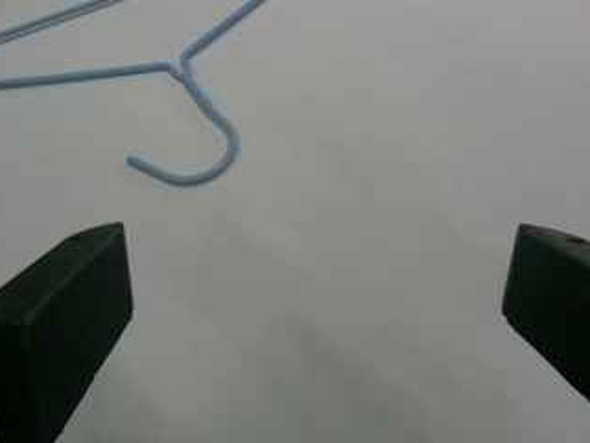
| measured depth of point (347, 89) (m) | 0.244 |
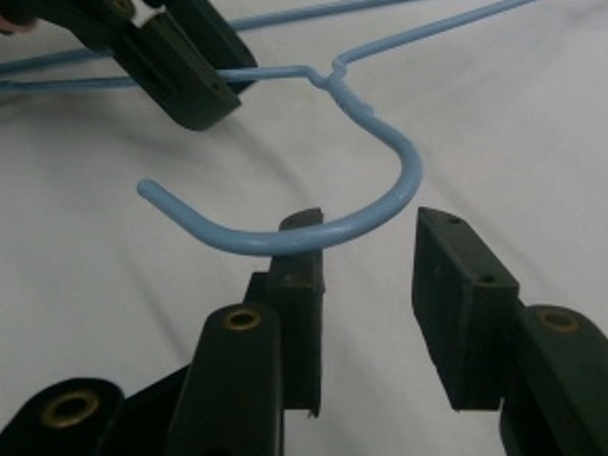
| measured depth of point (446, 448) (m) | 0.144 |
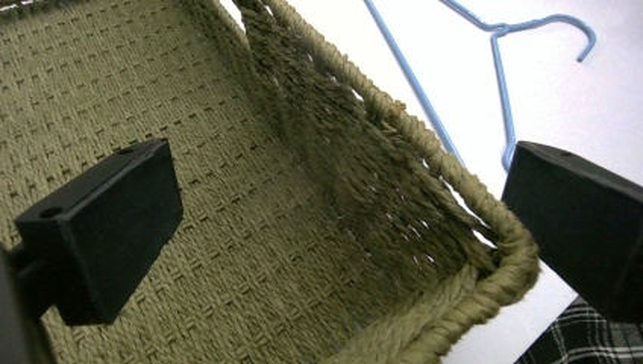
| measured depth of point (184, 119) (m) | 0.235 |
